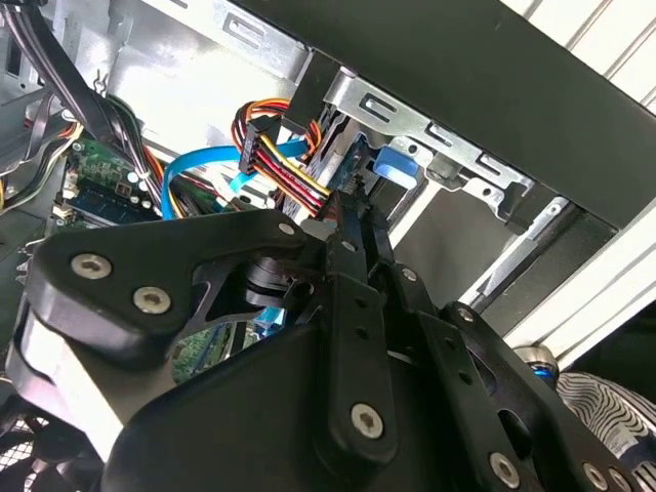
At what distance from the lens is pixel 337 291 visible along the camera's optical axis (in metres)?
0.091

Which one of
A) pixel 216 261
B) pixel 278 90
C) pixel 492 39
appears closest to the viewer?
pixel 216 261

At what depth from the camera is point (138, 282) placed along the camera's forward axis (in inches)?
2.82

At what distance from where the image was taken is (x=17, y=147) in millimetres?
226

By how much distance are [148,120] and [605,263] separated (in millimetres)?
418

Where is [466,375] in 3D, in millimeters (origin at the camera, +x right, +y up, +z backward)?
(30, -28, -85)

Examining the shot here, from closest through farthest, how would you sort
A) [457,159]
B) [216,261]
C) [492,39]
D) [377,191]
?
[216,261]
[492,39]
[457,159]
[377,191]

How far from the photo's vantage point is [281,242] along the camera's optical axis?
10.7cm

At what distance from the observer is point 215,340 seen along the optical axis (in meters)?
0.373

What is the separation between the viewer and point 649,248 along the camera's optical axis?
0.369 metres

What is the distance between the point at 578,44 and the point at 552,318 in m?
0.262

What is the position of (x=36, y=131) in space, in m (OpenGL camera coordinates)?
(-0.160, 0.062, -0.222)

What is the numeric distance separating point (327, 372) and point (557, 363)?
46.1 centimetres

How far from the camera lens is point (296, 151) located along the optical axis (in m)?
0.210

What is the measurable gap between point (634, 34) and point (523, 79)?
0.239 metres

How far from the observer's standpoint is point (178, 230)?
89 millimetres

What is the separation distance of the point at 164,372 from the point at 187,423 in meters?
0.015

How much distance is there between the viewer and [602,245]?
15.5 cm

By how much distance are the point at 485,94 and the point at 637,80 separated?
10.08 inches

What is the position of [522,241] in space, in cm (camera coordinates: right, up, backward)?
(7.9, 0.1, -16.3)

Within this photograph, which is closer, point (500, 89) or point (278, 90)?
point (500, 89)

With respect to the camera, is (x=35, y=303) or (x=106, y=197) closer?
(x=35, y=303)
